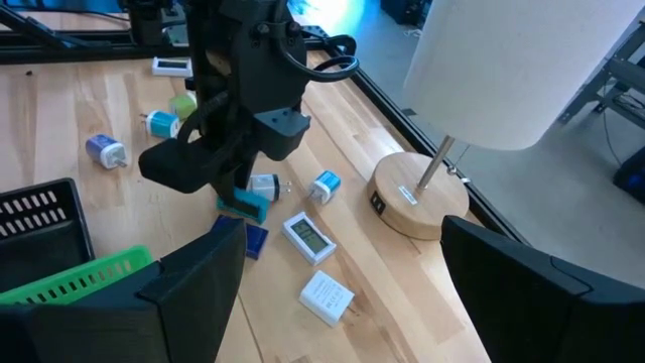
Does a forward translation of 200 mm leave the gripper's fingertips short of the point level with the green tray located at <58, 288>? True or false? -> False.
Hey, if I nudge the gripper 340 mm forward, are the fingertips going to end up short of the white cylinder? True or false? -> False.
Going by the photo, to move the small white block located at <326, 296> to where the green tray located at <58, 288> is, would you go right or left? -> Left.
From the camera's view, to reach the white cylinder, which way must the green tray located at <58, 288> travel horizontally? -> Right.
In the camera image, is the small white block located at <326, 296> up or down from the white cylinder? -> Down.
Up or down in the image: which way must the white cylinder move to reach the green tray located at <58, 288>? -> Down.
